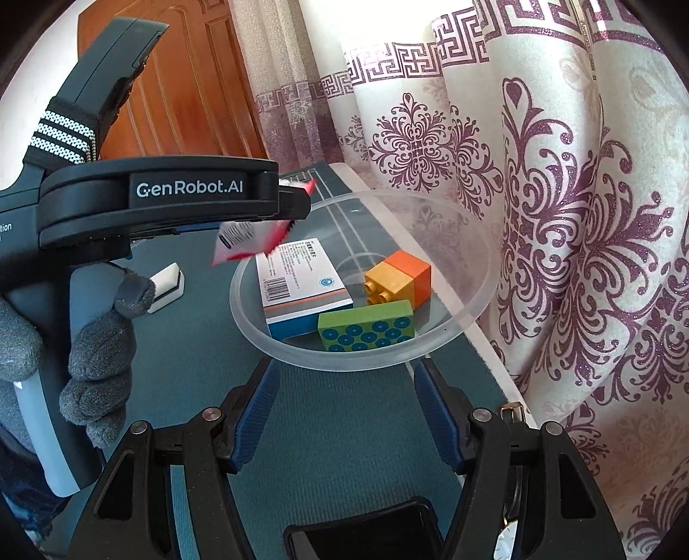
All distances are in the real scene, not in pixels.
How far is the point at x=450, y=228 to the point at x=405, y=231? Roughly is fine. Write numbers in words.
Fifty-six millimetres.

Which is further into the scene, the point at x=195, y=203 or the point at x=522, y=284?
The point at x=522, y=284.

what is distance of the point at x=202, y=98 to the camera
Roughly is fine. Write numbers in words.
Seven hundred five millimetres.

